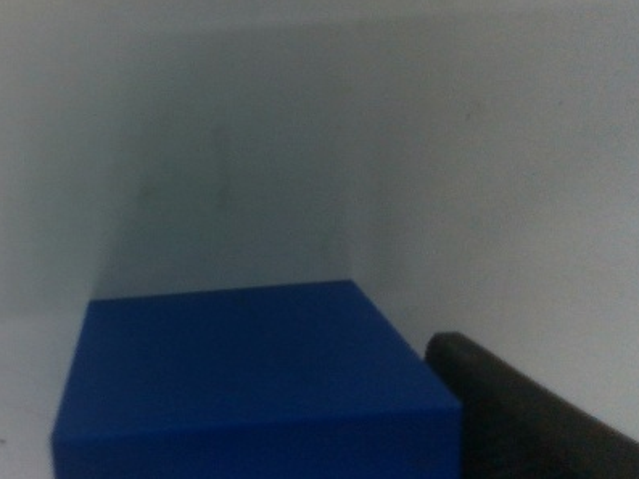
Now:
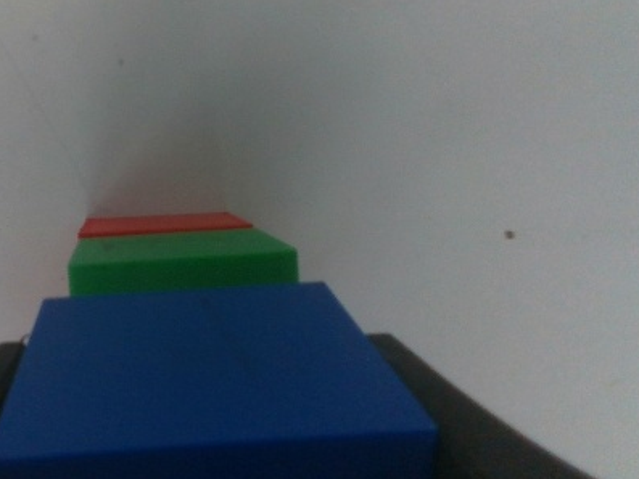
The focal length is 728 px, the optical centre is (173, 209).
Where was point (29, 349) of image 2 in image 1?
on the gripper
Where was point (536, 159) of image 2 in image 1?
out of view
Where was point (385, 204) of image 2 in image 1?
out of view
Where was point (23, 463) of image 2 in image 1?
on the gripper
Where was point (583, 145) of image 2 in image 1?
out of view
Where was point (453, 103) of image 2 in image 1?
out of view
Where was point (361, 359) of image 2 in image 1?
on the gripper
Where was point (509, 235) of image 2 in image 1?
out of view
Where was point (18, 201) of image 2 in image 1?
out of view
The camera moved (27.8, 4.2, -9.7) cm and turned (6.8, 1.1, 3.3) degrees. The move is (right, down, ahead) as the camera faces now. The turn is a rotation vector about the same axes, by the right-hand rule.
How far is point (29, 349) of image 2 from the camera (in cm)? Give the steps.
Same point in image 1: it moves with the camera, so can't triangulate
Depth ≈ 12.9 cm
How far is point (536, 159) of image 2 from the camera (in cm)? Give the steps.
Same point in image 1: out of view, so can't triangulate
Depth ≈ 26.3 cm
